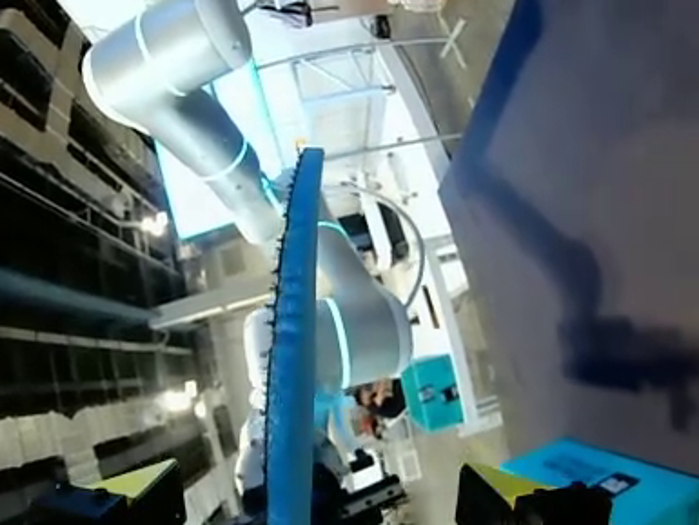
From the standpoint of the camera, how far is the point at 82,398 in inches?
167.13

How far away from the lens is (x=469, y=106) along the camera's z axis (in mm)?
2180

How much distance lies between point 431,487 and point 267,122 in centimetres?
614.6

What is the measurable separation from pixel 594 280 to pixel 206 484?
27.649ft

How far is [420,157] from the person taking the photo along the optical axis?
2938 millimetres

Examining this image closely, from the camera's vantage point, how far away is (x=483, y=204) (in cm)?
77.4

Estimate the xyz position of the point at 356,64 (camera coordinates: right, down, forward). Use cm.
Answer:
(9.2, -180.7, 316.1)

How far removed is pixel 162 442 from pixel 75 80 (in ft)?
21.593

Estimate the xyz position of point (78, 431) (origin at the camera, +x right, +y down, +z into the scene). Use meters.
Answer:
(-3.754, 2.206, 3.963)

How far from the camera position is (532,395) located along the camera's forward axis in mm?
690

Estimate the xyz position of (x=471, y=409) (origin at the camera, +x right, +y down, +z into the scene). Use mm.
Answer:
(479, 550, 1351)

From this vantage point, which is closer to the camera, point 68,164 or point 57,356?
point 57,356

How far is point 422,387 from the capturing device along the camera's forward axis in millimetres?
1421

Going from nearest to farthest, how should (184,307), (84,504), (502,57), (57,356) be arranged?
(84,504), (502,57), (57,356), (184,307)

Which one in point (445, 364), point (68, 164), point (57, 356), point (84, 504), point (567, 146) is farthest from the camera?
point (68, 164)

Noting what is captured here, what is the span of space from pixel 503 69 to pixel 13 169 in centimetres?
545.9

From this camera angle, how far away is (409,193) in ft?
11.614

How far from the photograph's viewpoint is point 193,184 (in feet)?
6.245

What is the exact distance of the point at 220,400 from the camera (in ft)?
24.211

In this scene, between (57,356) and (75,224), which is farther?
(75,224)

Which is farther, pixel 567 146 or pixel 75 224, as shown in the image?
pixel 75 224

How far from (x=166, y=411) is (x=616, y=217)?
7461 millimetres

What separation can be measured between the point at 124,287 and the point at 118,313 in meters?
0.491
